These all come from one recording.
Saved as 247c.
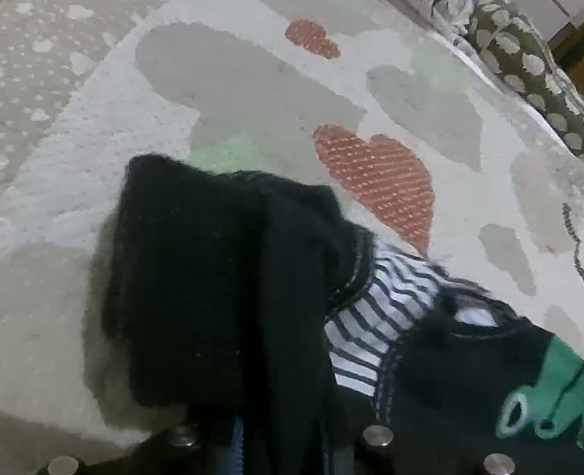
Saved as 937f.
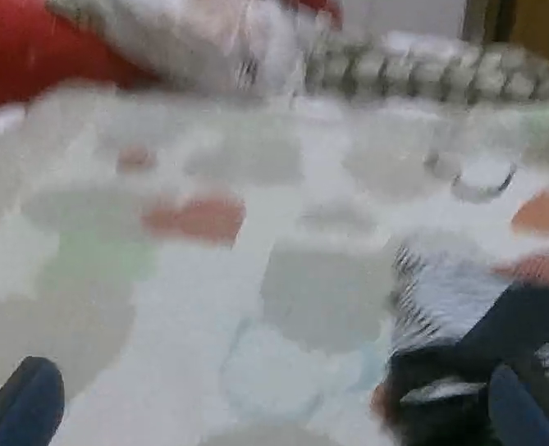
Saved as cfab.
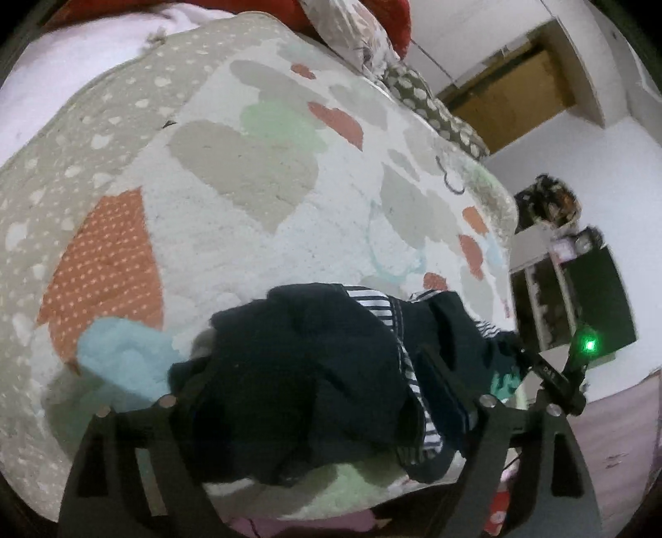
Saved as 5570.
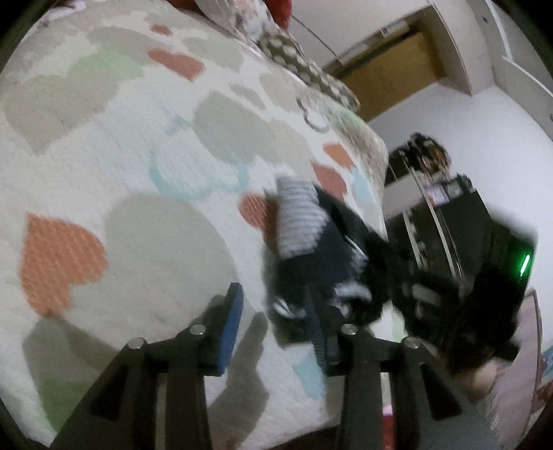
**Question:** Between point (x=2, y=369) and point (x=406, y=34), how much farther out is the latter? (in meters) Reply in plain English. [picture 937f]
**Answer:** Compared with point (x=2, y=369), point (x=406, y=34) is farther from the lens by 1.82 meters.

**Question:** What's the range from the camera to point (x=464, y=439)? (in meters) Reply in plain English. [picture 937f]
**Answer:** Looking through the camera, point (x=464, y=439) is about 0.22 meters away.

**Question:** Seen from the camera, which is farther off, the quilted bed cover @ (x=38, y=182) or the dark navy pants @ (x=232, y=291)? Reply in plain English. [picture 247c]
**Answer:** Depth comparison of the quilted bed cover @ (x=38, y=182) and the dark navy pants @ (x=232, y=291): the farther is the quilted bed cover.

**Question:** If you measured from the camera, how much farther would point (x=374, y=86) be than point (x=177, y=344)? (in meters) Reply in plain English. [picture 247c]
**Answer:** From the viewpoint, point (x=374, y=86) is farther than point (x=177, y=344) by approximately 0.18 meters.

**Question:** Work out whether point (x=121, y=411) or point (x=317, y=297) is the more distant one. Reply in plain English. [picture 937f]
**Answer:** In terms of distance to the camera, between point (x=121, y=411) and point (x=317, y=297) the larger belongs to point (x=317, y=297).

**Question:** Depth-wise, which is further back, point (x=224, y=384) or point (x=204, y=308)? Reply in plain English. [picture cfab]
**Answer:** Ranking point (x=224, y=384) and point (x=204, y=308) by depth, the farther comes out as point (x=204, y=308).

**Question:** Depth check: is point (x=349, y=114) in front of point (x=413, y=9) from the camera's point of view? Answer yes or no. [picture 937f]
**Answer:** yes

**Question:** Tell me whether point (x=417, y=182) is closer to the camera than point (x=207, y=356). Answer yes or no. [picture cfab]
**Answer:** no

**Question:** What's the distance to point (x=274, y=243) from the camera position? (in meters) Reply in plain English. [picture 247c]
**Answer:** Point (x=274, y=243) appears at a camera distance of 0.11 meters.

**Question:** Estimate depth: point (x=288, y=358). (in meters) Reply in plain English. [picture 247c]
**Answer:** The camera sees point (x=288, y=358) at a depth of 0.10 meters.

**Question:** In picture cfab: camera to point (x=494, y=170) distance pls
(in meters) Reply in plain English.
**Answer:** Relative to the camera, point (x=494, y=170) sits at a depth of 2.37 meters.

